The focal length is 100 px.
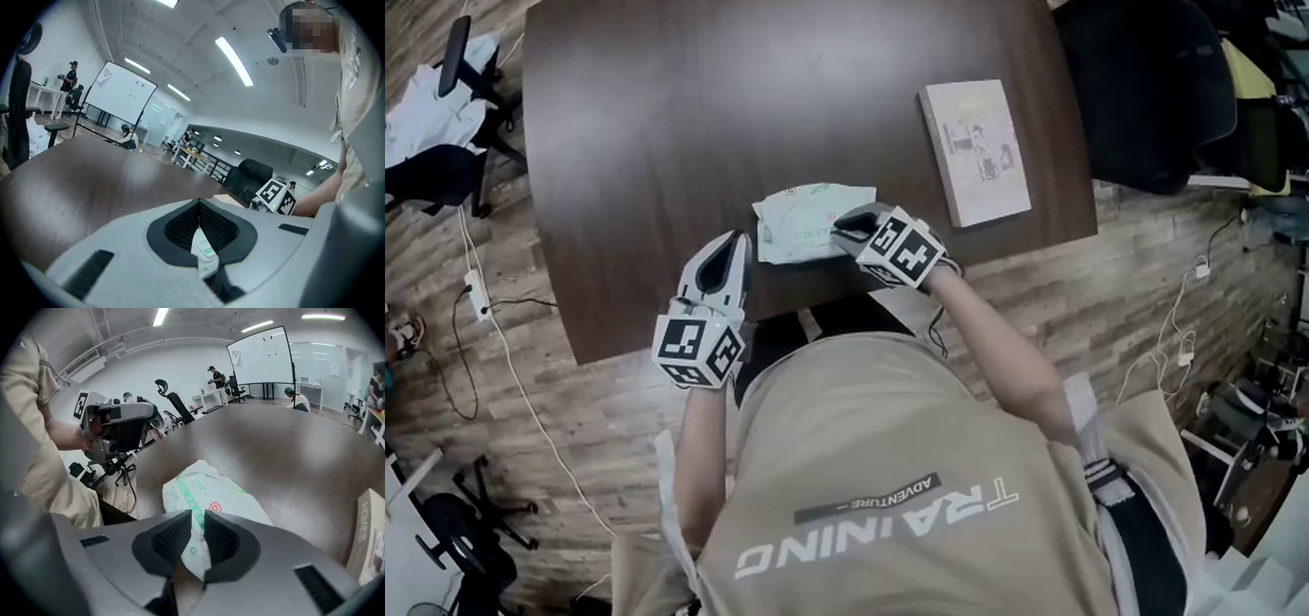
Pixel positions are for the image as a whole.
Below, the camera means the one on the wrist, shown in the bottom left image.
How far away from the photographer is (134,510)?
1.227 metres

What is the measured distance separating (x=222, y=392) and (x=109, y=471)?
4671 millimetres

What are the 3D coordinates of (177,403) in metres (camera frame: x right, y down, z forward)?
(-0.167, -0.628, 0.950)

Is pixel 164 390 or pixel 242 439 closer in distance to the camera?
pixel 242 439

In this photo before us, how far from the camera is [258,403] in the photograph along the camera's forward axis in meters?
2.835

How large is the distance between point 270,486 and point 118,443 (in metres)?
0.310

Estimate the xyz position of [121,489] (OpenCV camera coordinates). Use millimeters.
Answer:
(-1511, 572, 1754)

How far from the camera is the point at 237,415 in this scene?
456mm

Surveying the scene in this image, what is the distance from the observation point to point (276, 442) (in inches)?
8.36

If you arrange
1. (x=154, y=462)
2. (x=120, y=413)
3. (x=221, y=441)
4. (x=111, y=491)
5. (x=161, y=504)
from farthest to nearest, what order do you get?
(x=111, y=491)
(x=154, y=462)
(x=221, y=441)
(x=161, y=504)
(x=120, y=413)

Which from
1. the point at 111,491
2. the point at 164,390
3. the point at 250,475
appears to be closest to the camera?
the point at 250,475

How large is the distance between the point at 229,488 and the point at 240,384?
239.1 centimetres

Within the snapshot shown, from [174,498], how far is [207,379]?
4.418 meters

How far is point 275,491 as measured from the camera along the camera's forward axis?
0.424ft

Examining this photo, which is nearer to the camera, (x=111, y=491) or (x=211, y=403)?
(x=111, y=491)

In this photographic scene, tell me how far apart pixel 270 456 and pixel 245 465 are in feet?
0.230

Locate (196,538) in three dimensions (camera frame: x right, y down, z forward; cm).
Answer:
(0.3, 9.4, 9.9)

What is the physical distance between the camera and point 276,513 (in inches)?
4.13

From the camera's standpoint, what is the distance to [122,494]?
1.616 metres

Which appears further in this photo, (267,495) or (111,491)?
(111,491)

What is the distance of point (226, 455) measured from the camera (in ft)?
0.818

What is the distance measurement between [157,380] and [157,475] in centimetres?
107.3

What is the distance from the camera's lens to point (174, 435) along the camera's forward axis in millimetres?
518
